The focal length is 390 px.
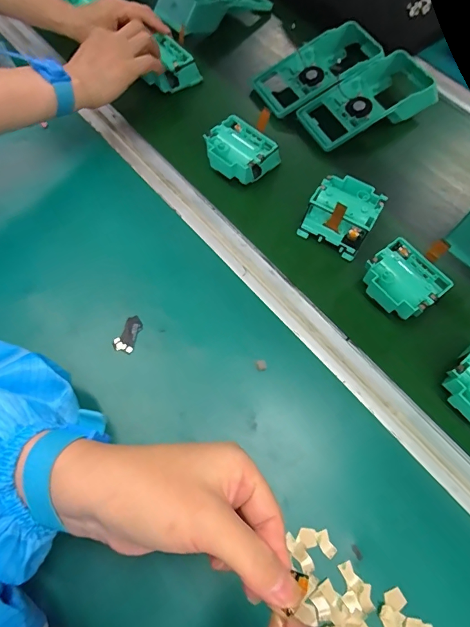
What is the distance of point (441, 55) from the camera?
66.2 centimetres

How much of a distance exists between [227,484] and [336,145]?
466 mm

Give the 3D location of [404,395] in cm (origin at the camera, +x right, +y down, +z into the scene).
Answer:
(16.9, 8.2, 38.6)

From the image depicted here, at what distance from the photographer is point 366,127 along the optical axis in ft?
1.70

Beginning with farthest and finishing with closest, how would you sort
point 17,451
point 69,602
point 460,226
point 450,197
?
1. point 450,197
2. point 460,226
3. point 69,602
4. point 17,451

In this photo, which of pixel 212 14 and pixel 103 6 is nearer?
pixel 103 6

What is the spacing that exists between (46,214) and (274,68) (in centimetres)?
38.9

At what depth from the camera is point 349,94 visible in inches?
21.90

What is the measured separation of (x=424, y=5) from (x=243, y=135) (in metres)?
0.43

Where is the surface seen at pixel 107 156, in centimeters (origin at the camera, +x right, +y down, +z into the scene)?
(-16.4, -20.2, 49.9)

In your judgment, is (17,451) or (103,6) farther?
(103,6)

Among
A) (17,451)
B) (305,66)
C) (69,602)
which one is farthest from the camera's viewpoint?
(305,66)

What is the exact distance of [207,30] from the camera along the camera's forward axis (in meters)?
0.62

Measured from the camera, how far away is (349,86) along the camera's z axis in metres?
0.55

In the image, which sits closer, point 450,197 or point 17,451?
point 17,451

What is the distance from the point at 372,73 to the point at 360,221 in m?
0.28

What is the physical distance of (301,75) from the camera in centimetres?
56.7

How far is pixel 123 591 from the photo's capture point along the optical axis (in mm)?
334

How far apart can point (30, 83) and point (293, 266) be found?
0.34m

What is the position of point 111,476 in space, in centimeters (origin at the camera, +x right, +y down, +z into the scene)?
(-6.4, 8.5, 20.2)

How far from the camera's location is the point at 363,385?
38.0 cm

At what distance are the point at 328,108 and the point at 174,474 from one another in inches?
20.87

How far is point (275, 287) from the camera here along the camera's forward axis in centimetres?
42.3
